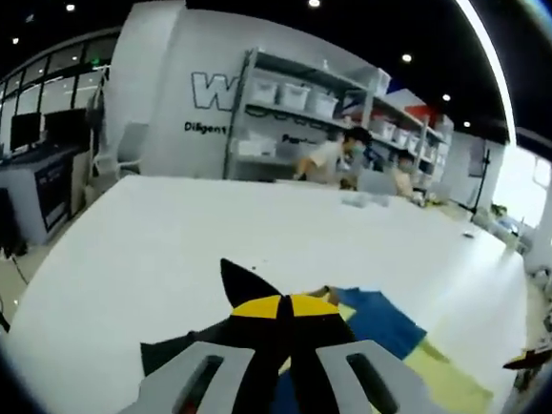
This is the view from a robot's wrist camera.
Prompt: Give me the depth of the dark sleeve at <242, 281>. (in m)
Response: About 0.14 metres from the camera.

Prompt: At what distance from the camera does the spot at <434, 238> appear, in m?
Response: I'd estimate 0.68 metres.

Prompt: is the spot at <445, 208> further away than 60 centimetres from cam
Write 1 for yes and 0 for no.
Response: 1

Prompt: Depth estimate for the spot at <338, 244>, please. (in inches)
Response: 21 inches or so.

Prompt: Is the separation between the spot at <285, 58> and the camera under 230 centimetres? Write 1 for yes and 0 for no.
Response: 1

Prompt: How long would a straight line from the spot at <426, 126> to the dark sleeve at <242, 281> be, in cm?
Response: About 383 centimetres, straight-line.

